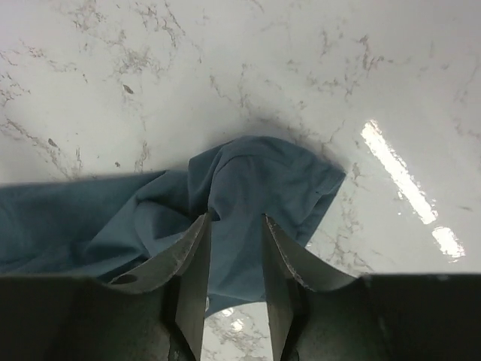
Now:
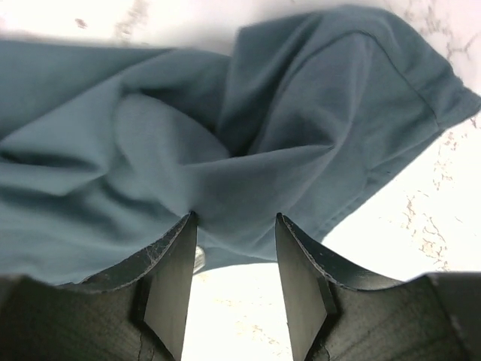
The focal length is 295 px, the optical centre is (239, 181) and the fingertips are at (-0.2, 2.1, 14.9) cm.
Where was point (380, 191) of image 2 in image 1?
[313, 239]
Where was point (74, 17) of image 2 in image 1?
[114, 161]
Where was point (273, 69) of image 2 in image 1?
[208, 178]
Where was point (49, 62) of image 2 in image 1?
[103, 189]
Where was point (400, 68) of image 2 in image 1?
[286, 163]
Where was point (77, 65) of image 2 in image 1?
[116, 189]
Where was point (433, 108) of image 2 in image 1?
[311, 184]
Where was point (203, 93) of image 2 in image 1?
[180, 195]
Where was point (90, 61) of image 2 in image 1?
[123, 186]
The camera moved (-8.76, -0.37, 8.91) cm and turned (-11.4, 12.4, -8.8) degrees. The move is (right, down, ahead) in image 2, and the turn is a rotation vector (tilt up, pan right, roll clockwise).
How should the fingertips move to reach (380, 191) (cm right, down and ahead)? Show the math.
In image 1: (313, 239)
Lens distortion: small
Without the rotation = (313, 239) rotated by (11.4, -12.4, 8.8) degrees = (242, 184)
Shift in x = 242 - 380 = -138 px
Pixels from centre = 242 - 239 = 3 px
Depth = (focal length * move right - pixels from centre * move ahead) / shift = (295 * (-8.76) - 3 * 8.91) / (-138) = (-2584.2 - 26.73) / (-138) = -2610.93 / (-138) = 18.9 cm
Right of the camera: about 9.2 cm
Down from the camera: about 0.7 cm
From the fingertips = (right, down, depth) - fingertips = (9.2, 0.7, 18.9) - (-0.2, 2.1, 14.9) = (9.4, -1.4, 4.0) cm
Would closing now pinch that exact spot? no
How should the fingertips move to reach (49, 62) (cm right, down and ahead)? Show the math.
In image 1: (103, 189)
Lens distortion: small
Without the rotation = (103, 189) rotated by (11.4, -12.4, 8.8) degrees = (16, 97)
Shift in y = 97 - 62 = 35 px
Pixels from centre = 97 - 181 = -84 px
Depth = (focal length * move down - pixels from centre * move ahead) / shift = (295 * (-0.37) - (-84) * 8.91) / 35 = (-109.15 - (-748.44)) / 35 = 639.29 / 35 = 18.3 cm
Right of the camera: about -11.9 cm
Down from the camera: about -7.5 cm
From the fingertips = (right, down, depth) - fingertips = (-11.9, -7.5, 18.3) - (-0.2, 2.1, 14.9) = (-11.7, -9.6, 3.4) cm
Would closing now pinch that exact spot? no
